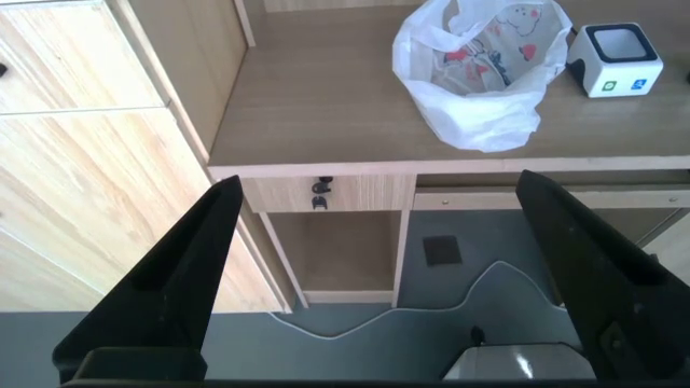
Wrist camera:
<question>I want to know how far the spot at x=329, y=152 is from the camera. No need to be exact. Answer in a sentence.</question>
<answer>In camera coordinates, the spot at x=329, y=152 has a depth of 53 centimetres.</answer>
<question>Work out how far the spot at x=637, y=91 is from the spot at x=566, y=286. No need to be exact. Answer in a sentence.</question>
<answer>In the real scene, the spot at x=637, y=91 and the spot at x=566, y=286 are separated by 65 centimetres, point to point.</answer>
<question>Is the gap between the camera and the spot at x=637, y=91 smaller than 100 centimetres?</question>
<answer>Yes</answer>
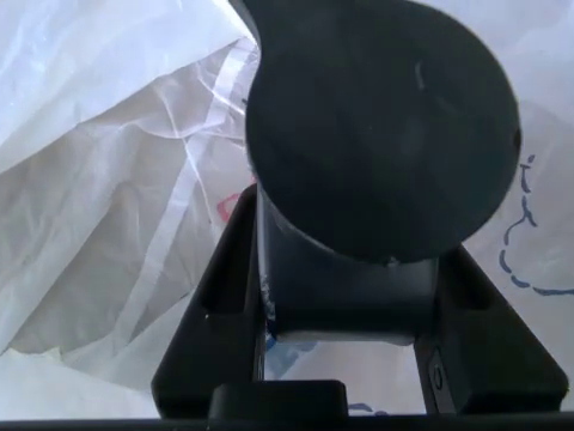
<question>I want to know how far the spot at x=189, y=174 is from the camera. No need to be exact. Answer in a sentence.</question>
<answer>In camera coordinates, the spot at x=189, y=174 has a depth of 18 centimetres.</answer>
<question>Work out how far the spot at x=13, y=55 is from the spot at x=173, y=256. No need to be exact. Answer in a sentence.</question>
<answer>In the real scene, the spot at x=13, y=55 and the spot at x=173, y=256 are separated by 10 centimetres, point to point.</answer>
<question>Is the gap between the camera and the spot at x=219, y=133 smaller than 8 centimetres?</question>
<answer>No</answer>
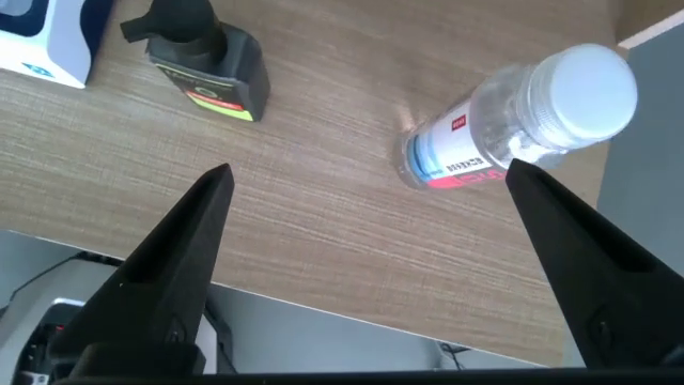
<question>I want to know how far the spot at x=375, y=60 is from the camera. No need to be exact. Answer in a sentence.</question>
<answer>In camera coordinates, the spot at x=375, y=60 has a depth of 33 centimetres.</answer>
<question>Work out how far the spot at x=73, y=135 is from the spot at x=506, y=301. No need to be exact. Answer in a sentence.</question>
<answer>In the real scene, the spot at x=73, y=135 and the spot at x=506, y=301 are separated by 41 centimetres, point to point.</answer>
<question>Is the gap between the camera and the spot at x=506, y=301 smaller than 20 centimetres?</question>
<answer>No</answer>
